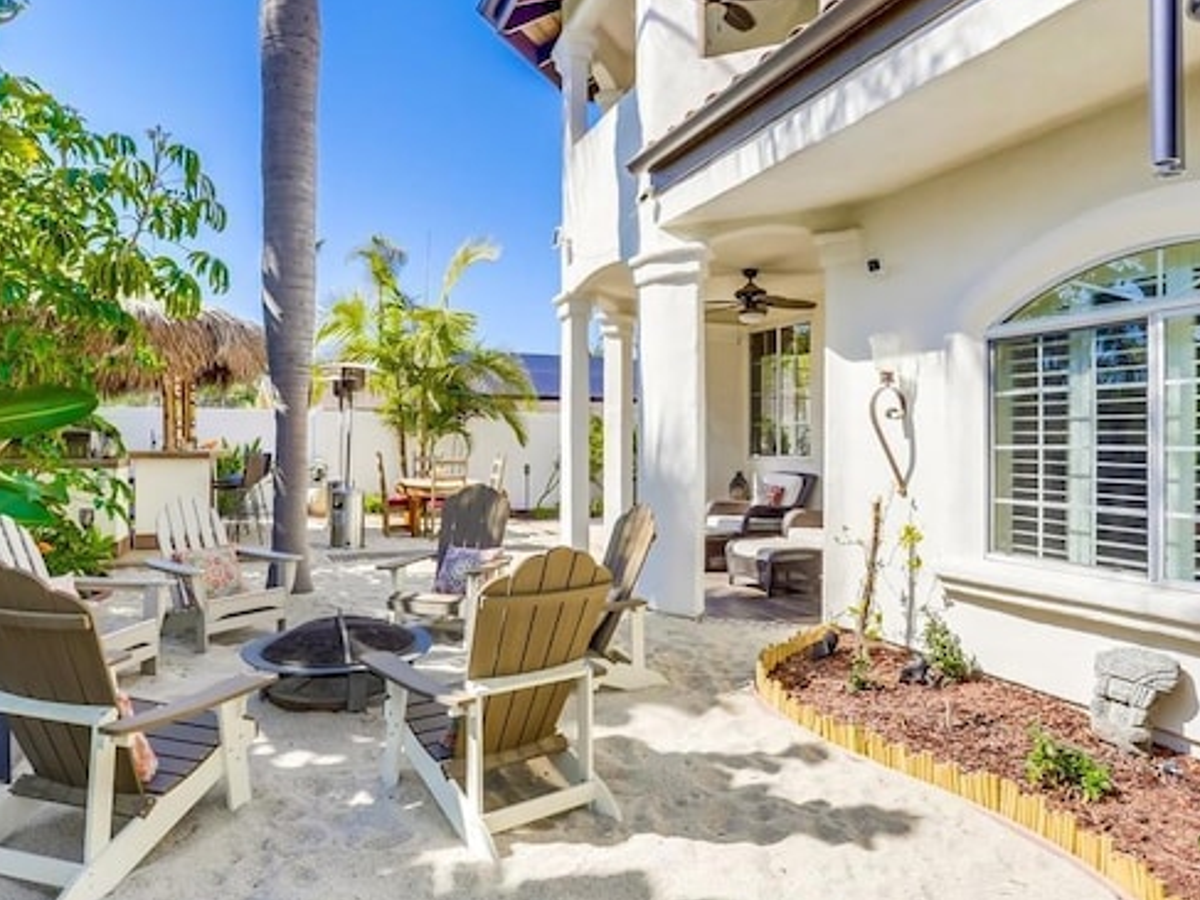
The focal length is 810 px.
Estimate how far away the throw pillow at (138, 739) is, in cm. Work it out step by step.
Endpoints: (121, 690), (149, 783)
Real size ≈ 40.5 cm
Size in the image = sqrt((149 - 121)^2 + (783 - 690)^2) = 97 px
Distance from the camera = focal length * real size / size in the image = 810 * 40.5 / 97 = 338.2 cm
